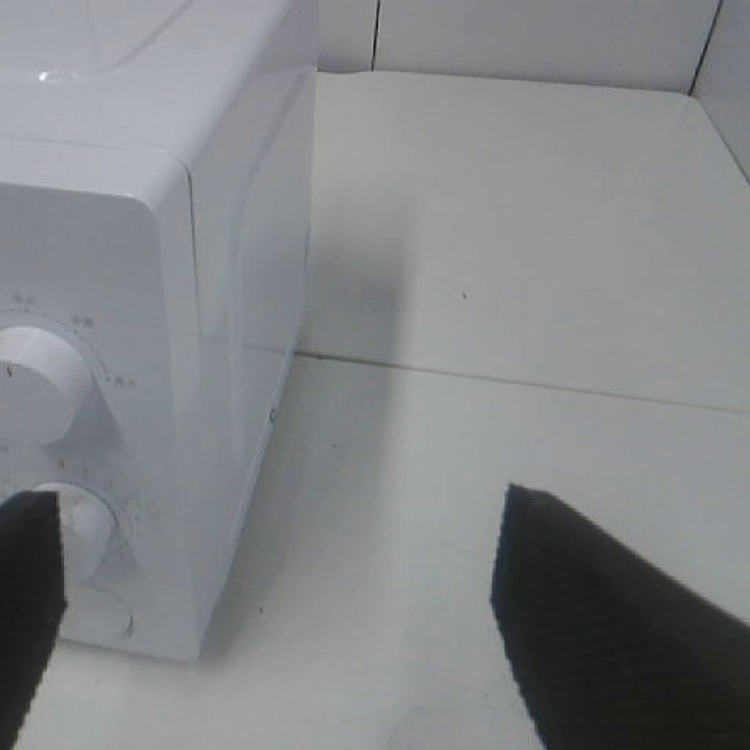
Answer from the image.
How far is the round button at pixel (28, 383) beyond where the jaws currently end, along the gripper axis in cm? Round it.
Around 13 centimetres forward.
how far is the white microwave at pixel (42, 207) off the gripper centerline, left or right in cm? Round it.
Best guess: 7 centimetres to the left.
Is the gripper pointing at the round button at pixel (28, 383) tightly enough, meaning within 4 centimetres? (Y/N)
N
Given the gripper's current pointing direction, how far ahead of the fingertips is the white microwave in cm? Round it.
Approximately 13 centimetres.
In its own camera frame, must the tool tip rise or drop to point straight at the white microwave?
Needs to go up.
